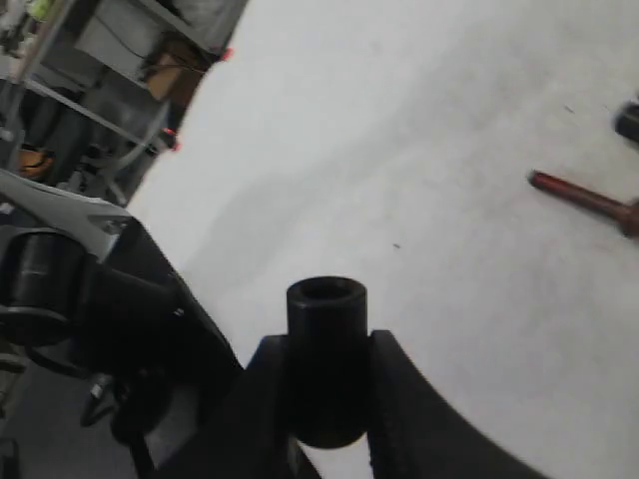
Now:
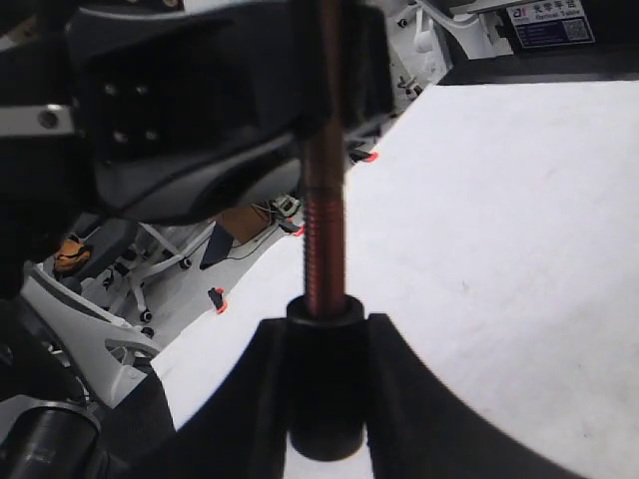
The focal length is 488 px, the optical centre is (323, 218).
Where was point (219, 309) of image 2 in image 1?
[175, 149]
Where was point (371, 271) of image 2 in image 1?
[300, 68]
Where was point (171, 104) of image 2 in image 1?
moved
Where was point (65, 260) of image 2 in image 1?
[30, 171]
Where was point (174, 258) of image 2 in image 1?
[139, 148]
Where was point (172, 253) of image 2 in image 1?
[135, 143]
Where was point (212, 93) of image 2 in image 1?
moved
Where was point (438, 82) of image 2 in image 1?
out of view
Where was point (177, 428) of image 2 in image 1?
[163, 248]
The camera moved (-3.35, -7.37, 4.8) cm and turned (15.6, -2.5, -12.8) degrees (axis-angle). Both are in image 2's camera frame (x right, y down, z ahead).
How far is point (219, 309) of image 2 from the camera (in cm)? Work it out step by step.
In image 1: (175, 149)
Lens distortion: small
Corrected for the turn = (175, 149) rotated by (-15.6, 2.5, 12.8) degrees = (203, 253)
Parallax in y = 253 - 309 = -56 px
Pixels from centre = 253 - 218 = 35 px
Depth = (focal length × move down - pixels from centre × move ahead) / parallax = (488 × (-7.37) - 35 × 4.8) / (-56) = (-3596.56 - 168) / (-56) = -3764.56 / (-56) = 67.2 cm
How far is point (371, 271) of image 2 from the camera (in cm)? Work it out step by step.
In image 1: (300, 68)
Lens distortion: small
Corrected for the turn = (300, 68) rotated by (-15.6, 2.5, 12.8) degrees = (340, 205)
Parallax in y = 205 - 271 = -66 px
Pixels from centre = 205 - 218 = -13 px
Depth = (focal length × move down - pixels from centre × move ahead) / parallax = (488 × (-7.37) - (-13) × 4.8) / (-66) = (-3596.56 - (-62.4)) / (-66) = -3534.16 / (-66) = 53.5 cm
